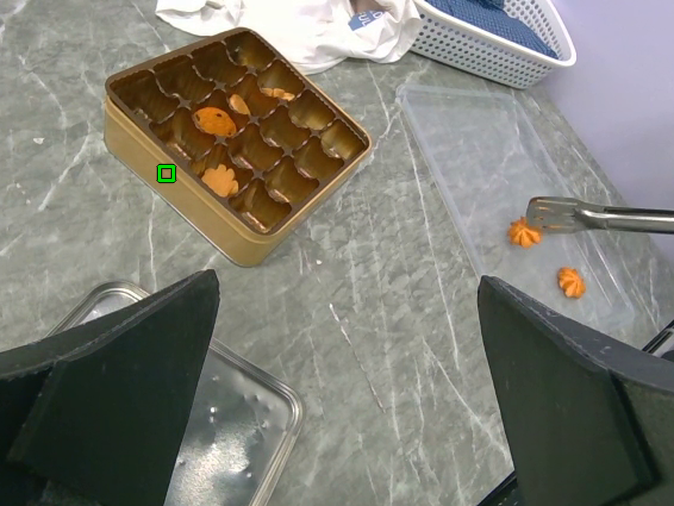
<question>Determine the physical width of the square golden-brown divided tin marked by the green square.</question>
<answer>roughly 7.3 inches</answer>
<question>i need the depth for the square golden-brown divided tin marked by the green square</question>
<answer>Estimated at 14.8 inches.</answer>
